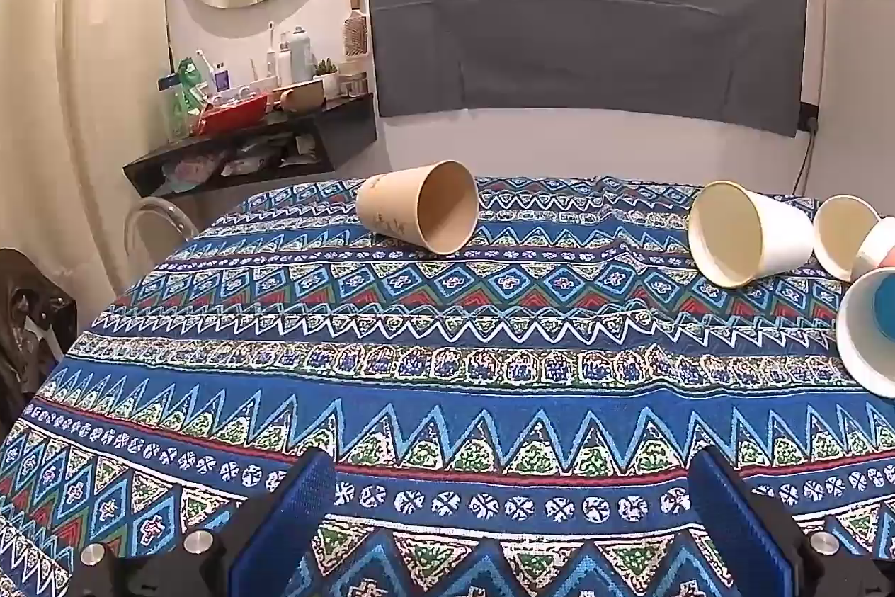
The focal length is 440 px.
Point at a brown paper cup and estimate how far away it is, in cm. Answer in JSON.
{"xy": [437, 217], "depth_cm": 35.2}
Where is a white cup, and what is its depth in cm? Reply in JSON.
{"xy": [744, 236], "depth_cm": 26.8}
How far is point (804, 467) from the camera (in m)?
0.159
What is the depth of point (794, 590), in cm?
5.6
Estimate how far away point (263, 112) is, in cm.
79.7
